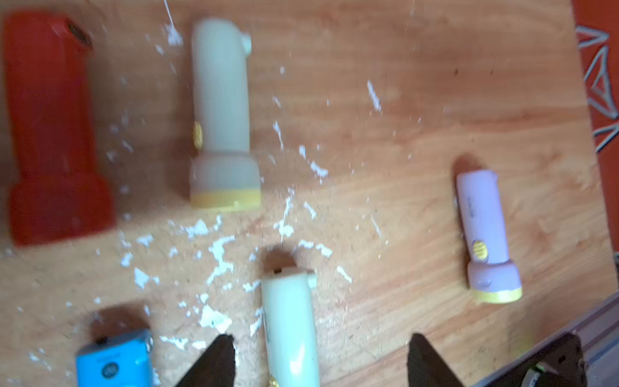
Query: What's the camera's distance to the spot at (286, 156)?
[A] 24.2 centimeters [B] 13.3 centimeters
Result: A
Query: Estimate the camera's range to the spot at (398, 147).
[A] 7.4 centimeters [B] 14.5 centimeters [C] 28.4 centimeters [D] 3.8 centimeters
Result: C
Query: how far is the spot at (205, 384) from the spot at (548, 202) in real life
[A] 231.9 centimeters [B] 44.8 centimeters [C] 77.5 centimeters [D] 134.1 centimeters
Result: B
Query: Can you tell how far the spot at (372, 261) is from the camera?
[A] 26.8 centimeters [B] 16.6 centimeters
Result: A
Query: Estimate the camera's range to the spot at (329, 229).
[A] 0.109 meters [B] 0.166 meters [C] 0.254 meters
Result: C
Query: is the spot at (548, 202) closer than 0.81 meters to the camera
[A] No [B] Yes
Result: B
